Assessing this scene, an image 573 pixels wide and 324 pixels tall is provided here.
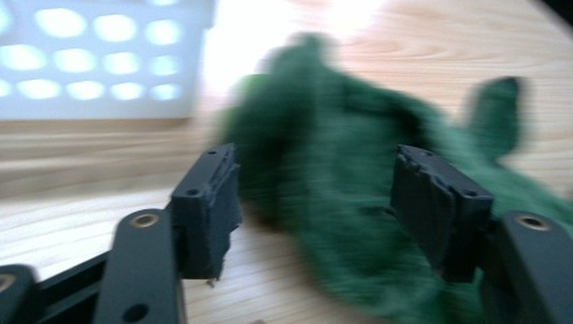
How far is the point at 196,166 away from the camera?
82 mm

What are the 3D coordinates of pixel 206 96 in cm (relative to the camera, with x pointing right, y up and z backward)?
(-4.5, 3.7, -16.4)

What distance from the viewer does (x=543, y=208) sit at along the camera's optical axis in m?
0.167

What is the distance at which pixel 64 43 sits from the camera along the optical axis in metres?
0.098

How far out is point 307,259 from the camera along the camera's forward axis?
11.9cm

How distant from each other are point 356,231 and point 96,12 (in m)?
0.120

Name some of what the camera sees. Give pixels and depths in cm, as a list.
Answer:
- fabric (331,182): 14.1 cm

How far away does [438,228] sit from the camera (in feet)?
0.255

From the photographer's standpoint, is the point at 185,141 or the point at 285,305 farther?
the point at 185,141

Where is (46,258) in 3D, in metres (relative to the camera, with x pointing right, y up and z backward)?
(-0.084, -0.034, -0.102)

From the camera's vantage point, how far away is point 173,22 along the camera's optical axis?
3.96 inches

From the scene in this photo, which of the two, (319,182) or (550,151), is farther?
(550,151)

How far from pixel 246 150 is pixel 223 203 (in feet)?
0.157

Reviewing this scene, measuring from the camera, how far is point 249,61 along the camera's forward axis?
19.2 centimetres

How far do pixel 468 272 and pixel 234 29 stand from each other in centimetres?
19.8

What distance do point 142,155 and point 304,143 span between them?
74mm

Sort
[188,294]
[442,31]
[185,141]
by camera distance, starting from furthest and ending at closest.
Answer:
[442,31], [185,141], [188,294]

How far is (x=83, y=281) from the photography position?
0.062 meters
